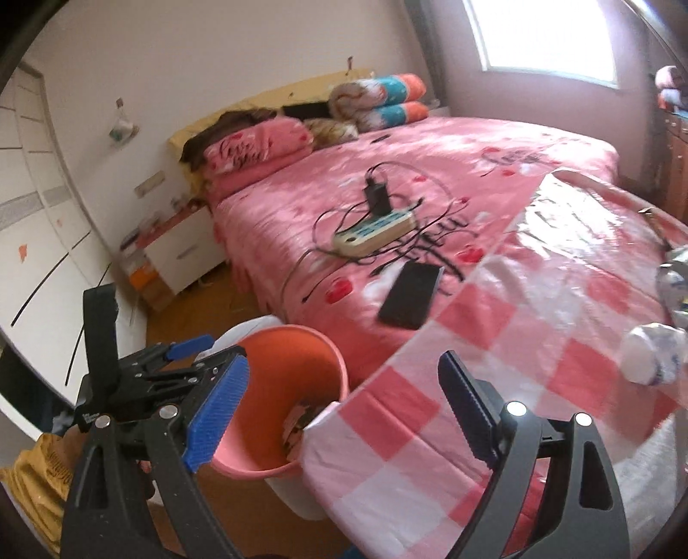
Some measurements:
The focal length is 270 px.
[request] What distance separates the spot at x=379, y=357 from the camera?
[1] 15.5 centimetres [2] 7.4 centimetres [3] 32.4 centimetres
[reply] 3
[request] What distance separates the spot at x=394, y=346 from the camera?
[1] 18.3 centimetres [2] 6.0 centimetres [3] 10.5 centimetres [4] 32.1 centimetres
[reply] 4
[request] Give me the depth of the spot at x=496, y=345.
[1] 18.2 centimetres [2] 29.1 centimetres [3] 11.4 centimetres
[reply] 1
